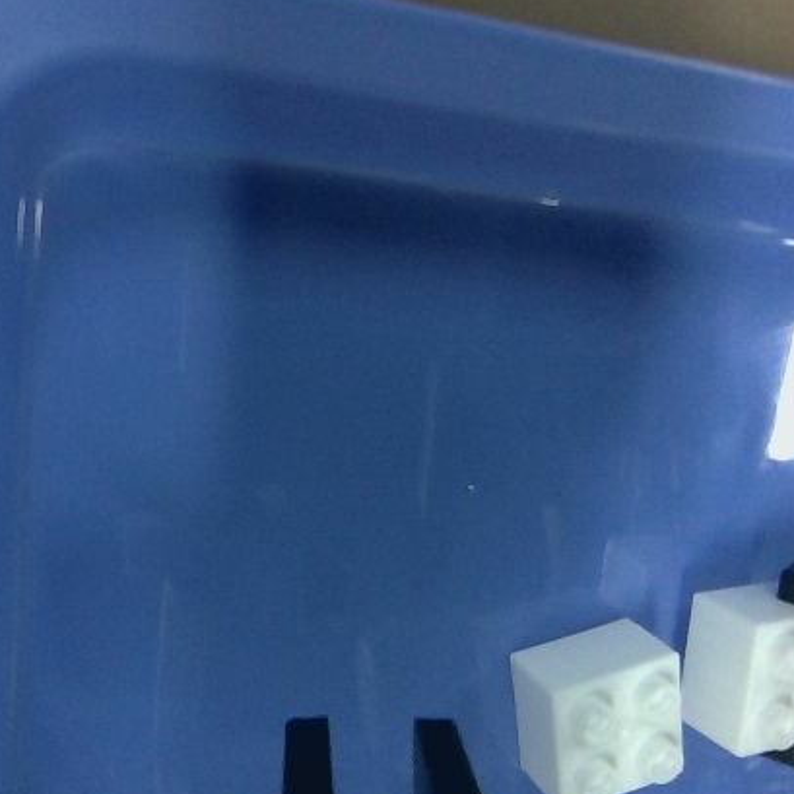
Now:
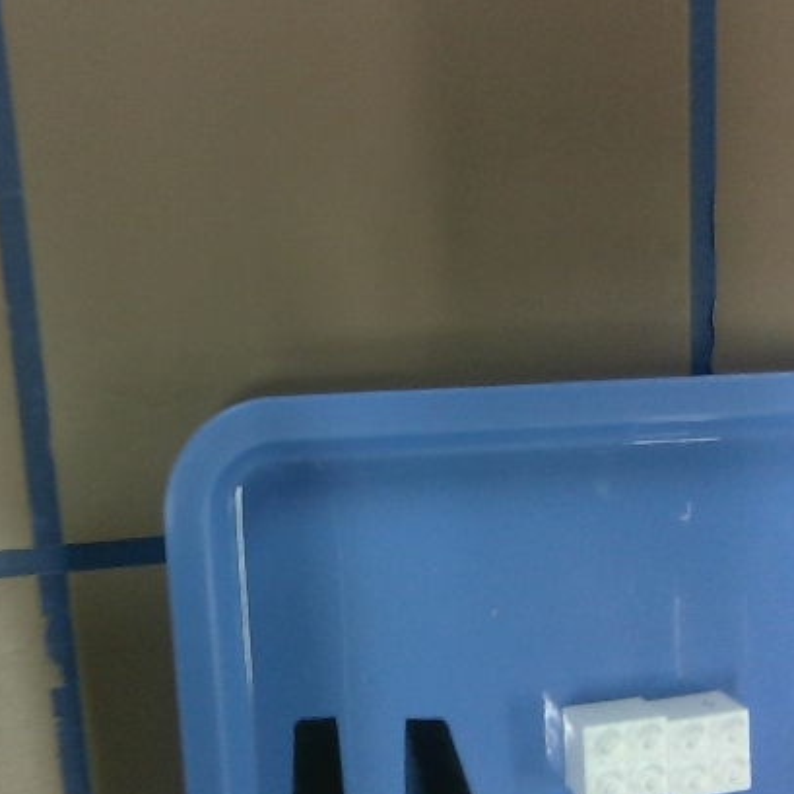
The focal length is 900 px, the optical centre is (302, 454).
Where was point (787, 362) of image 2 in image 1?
out of view
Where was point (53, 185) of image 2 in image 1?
out of view
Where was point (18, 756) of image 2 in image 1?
out of view
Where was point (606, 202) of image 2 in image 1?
out of view
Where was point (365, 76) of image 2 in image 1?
out of view
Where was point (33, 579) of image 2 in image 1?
out of view
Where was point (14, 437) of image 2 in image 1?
out of view
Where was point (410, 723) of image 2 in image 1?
on the gripper
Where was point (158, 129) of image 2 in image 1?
out of view
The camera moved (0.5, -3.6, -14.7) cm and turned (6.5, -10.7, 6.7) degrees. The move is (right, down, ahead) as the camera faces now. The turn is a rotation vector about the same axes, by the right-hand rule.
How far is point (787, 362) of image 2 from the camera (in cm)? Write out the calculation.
Match in image 1: out of view, so can't triangulate
Depth by eye ≈ 33.6 cm
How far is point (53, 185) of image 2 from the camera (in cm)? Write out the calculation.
Match in image 1: out of view, so can't triangulate
Depth by eye ≈ 29.6 cm
